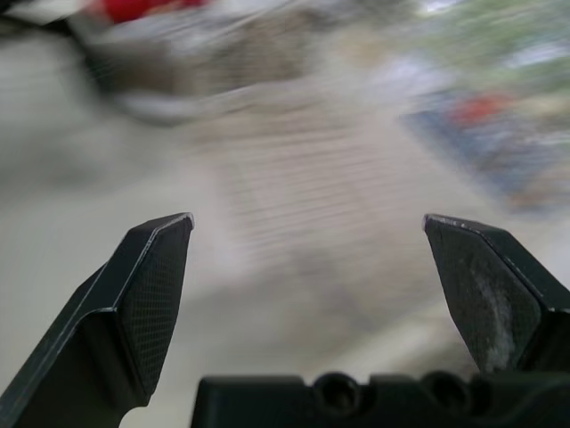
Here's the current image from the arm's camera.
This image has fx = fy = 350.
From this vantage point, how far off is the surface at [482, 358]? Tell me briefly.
7.4 cm.

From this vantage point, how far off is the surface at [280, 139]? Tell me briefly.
37.3 cm.

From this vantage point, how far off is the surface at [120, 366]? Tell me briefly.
6.3 cm.

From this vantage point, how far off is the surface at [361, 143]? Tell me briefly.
40.1 cm.

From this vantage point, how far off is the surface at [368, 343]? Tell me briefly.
24.7 cm.

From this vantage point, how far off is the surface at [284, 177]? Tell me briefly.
34.1 cm.

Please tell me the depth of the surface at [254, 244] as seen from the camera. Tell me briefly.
I'd say 28.1 cm.

